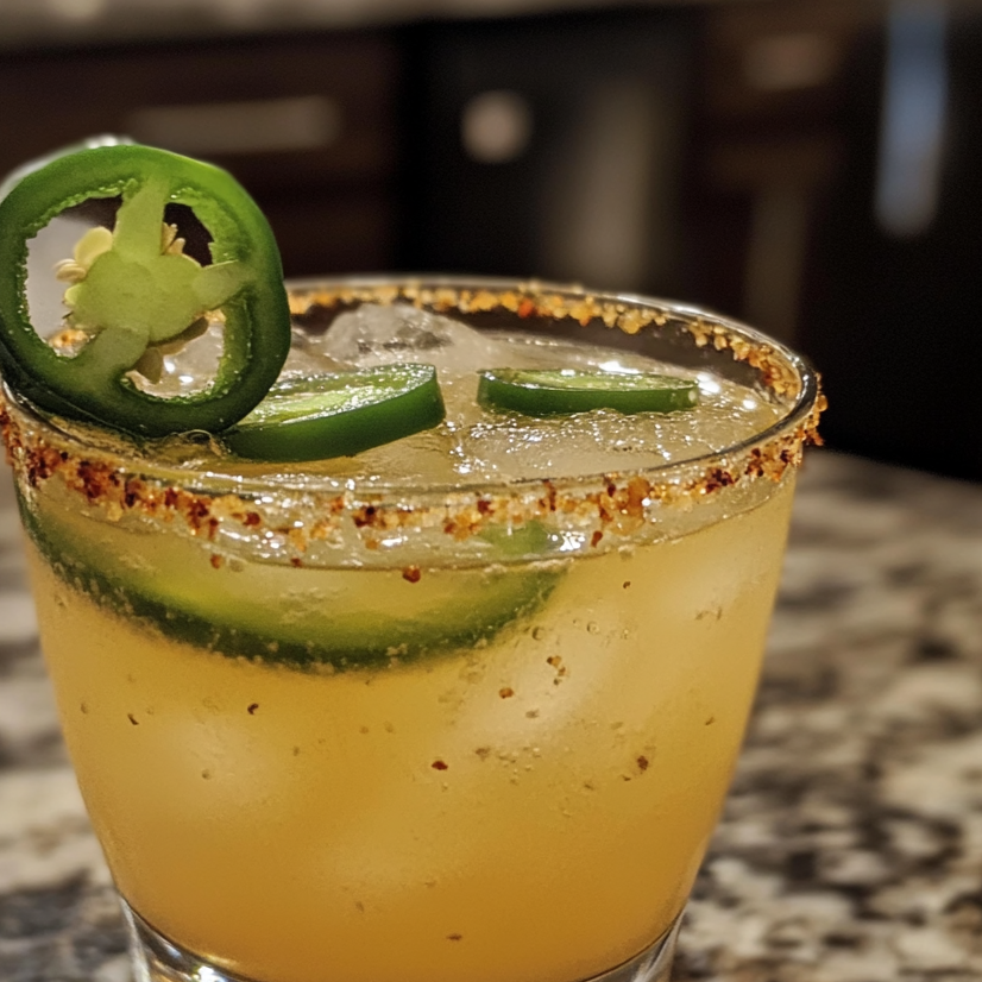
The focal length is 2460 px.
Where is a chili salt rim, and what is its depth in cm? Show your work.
Location: (444, 502)
Opposite edges: (24, 477), (820, 398)
Size in pixels = sqrt((820 - 24)**2 + (477 - 398)**2) = 800 px
Actual size ~ 8.2 cm
Depth = focal length * actual size / size in pixels = 2460 * 8.2 / 800 = 25.2 cm
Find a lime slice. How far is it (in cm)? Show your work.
Location: (295, 595)
Opposite edges: (54, 568), (540, 605)
Size in pixels = sqrt((540 - 54)**2 + (605 - 568)**2) = 487 px
Actual size ~ 4.9 cm
Depth = focal length * actual size / size in pixels = 2460 * 4.9 / 487 = 24.8 cm
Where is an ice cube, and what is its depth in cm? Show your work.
Location: (408, 339)
Opposite edges: (328, 332), (505, 351)
Size in pixels = sqrt((505 - 328)**2 + (351 - 332)**2) = 178 px
Actual size ~ 2.2 cm
Depth = focal length * actual size / size in pixels = 2460 * 2.2 / 178 = 30.4 cm
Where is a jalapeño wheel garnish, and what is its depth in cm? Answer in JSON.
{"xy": [133, 290], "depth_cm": 25.6}
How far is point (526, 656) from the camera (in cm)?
25.1
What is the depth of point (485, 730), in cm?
25.2
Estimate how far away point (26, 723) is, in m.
0.373
